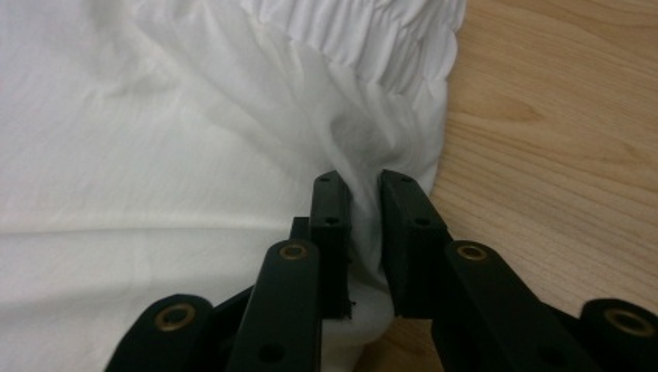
Looking through the camera, pixel (149, 242) is about 0.10 m away.
The distance from the camera to the cloth @ (155, 140) is 0.12 m.
Between pixel (363, 42) and pixel (255, 24), the one more in the foreground is pixel (363, 42).
Pixel (356, 279) is at a depth of 0.09 m.
The camera is separated from pixel (290, 210) by 0.10 m.
From the lens, pixel (616, 126) is about 0.12 m away.
